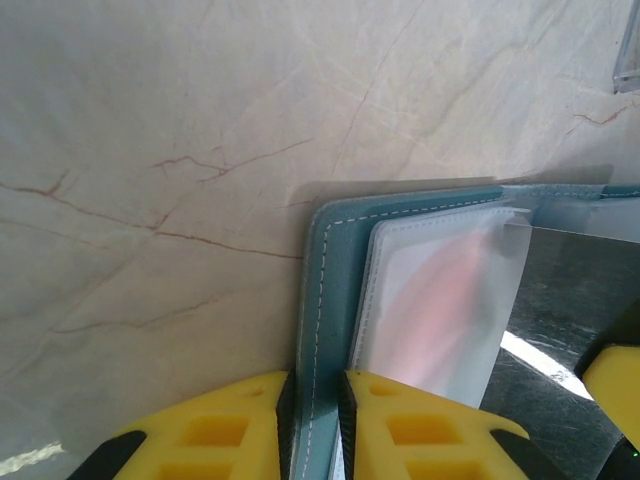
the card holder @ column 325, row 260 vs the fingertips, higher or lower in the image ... higher
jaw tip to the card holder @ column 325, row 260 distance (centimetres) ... 3.5
